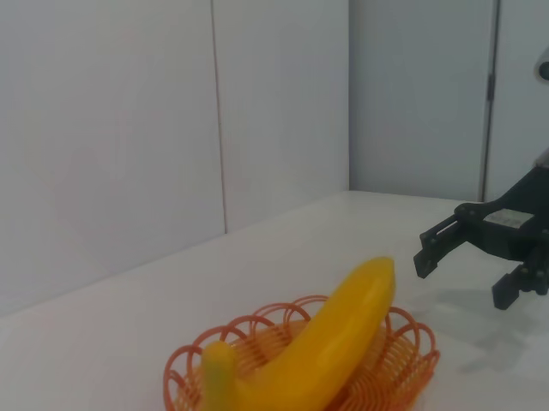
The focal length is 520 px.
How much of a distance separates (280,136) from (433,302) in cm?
40.6

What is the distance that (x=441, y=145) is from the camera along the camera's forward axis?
0.92m

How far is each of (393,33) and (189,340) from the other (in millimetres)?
698

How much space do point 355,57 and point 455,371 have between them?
71.5cm

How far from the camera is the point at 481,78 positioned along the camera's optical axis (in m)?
0.85

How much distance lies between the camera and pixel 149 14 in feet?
1.93

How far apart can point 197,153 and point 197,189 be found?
4.7 cm

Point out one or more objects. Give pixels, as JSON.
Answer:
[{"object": "basket", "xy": [404, 369]}]

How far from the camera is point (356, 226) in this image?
2.508ft

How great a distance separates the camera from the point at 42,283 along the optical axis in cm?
52.1

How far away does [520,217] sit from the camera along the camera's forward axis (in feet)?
1.28

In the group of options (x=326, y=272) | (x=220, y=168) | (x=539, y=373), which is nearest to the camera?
(x=539, y=373)

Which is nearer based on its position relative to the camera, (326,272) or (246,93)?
(326,272)

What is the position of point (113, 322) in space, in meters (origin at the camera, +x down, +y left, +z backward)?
(0.106, 0.142, -0.483)

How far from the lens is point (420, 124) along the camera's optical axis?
3.049 ft

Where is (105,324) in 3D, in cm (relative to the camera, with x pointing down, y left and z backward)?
(10.7, 14.8, -47.7)

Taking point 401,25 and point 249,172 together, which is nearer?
point 249,172

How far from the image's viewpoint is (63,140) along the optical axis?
20.47 inches
